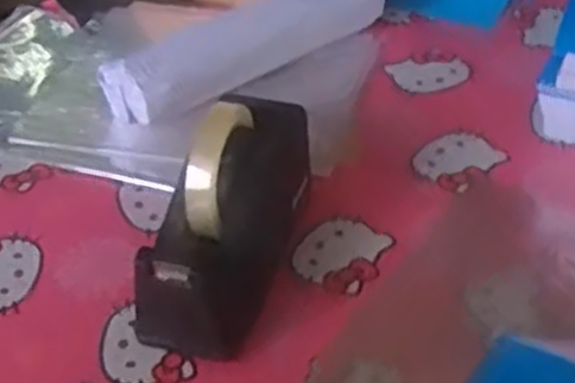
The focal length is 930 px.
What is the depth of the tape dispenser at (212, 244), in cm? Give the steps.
Edges: (280, 101), (166, 350)
Actual size ≈ 20.8 cm
Size in pixels = √((280 - 166)² + (350 - 101)²) = 274 px
Distance = focal length × actual size / size in pixels = 930 × 20.8 / 274 = 70.6 cm
